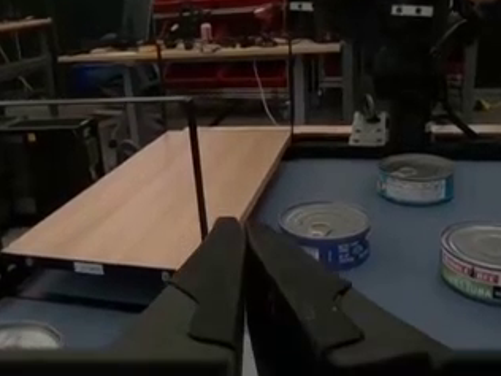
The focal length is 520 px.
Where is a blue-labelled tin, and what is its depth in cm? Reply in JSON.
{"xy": [416, 175], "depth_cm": 56.8}
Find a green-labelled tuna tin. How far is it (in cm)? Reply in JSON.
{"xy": [497, 267], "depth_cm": 38.1}
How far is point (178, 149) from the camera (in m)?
0.700
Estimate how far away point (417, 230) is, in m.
0.507
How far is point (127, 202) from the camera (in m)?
0.536
